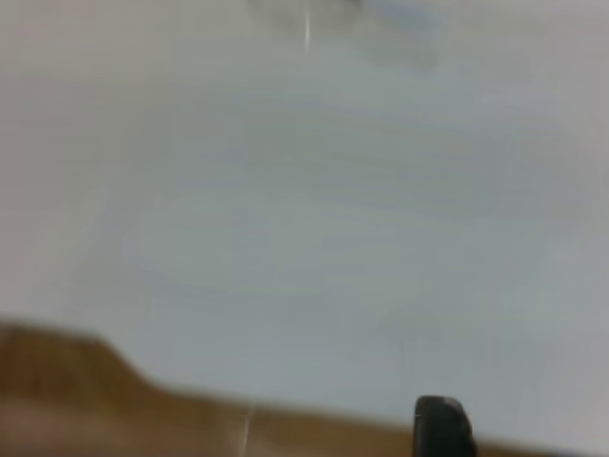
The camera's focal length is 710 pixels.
What depth does the camera see the spot at (226, 143) at, in inches? 18.7
What depth does the camera see the spot at (185, 176) at, in inches? 18.5
What depth does the camera see the spot at (396, 181) at, in inches? 18.3
